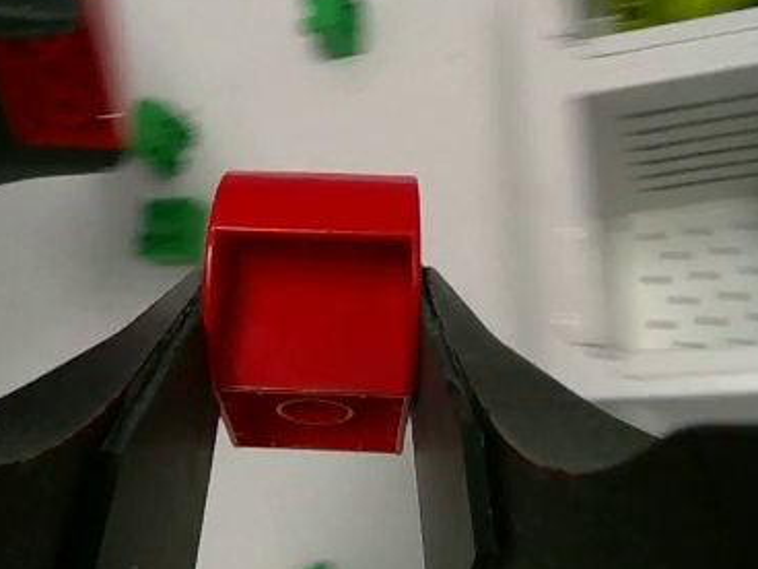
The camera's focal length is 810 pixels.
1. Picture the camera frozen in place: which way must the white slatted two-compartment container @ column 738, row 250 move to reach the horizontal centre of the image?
left
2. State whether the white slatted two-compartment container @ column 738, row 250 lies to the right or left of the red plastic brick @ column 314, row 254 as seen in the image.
right
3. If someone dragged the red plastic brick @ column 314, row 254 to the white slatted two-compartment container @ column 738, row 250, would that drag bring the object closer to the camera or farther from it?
farther
